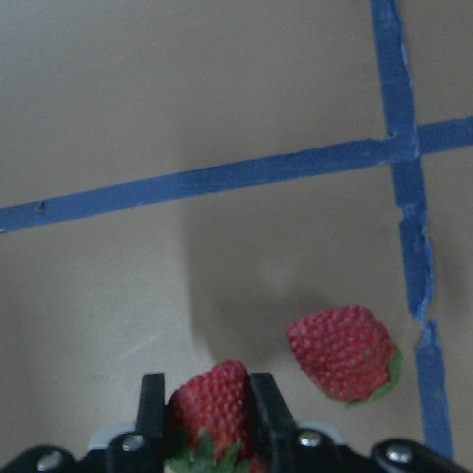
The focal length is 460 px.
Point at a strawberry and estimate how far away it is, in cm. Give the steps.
Position in the image: (343, 349)
Edges: (323, 311), (372, 399)
Apparent size = √((372 − 323)² + (399 − 311)²) = 101 px
Real size ≈ 3.1 cm
Distance from the camera = focal length × real size ÷ apparent size = 460 × 3.1 ÷ 101 = 14.1 cm
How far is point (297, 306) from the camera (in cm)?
17.3
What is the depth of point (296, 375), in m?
0.176
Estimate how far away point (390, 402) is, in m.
0.171
